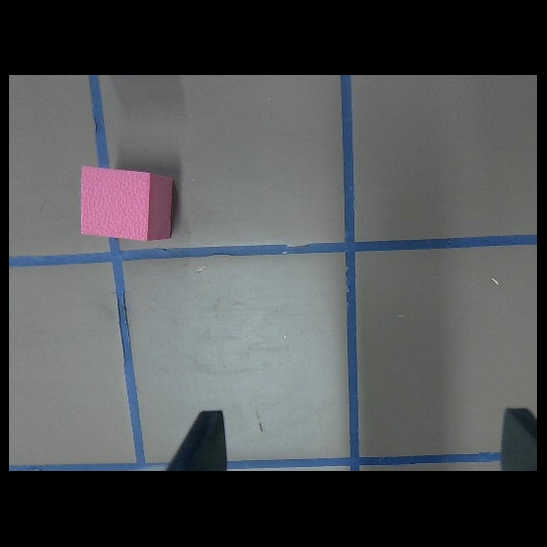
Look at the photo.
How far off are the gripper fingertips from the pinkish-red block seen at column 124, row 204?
approx 33.4 centimetres
